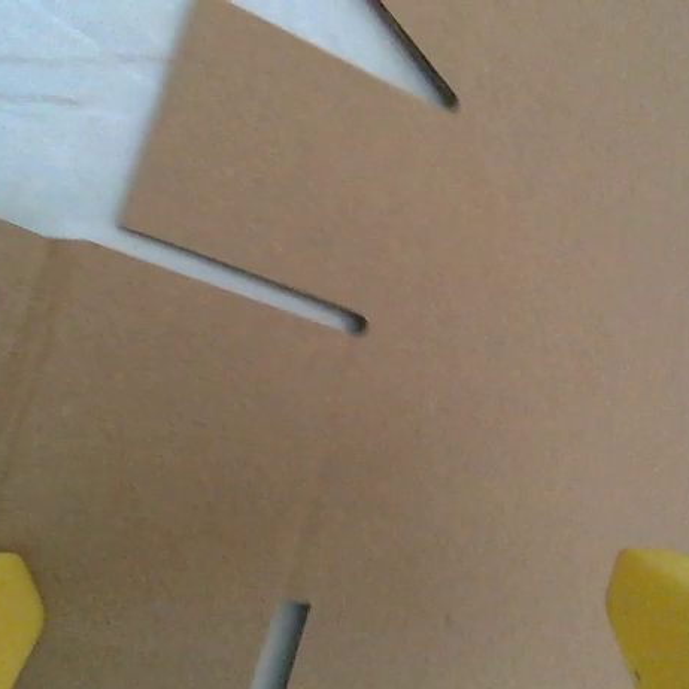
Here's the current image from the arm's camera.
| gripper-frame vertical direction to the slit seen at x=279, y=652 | down |
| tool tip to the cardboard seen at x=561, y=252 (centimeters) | 9.2 |
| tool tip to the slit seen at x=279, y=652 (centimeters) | 2.8 |
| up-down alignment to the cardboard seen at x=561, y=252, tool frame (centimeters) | up by 3.6 |
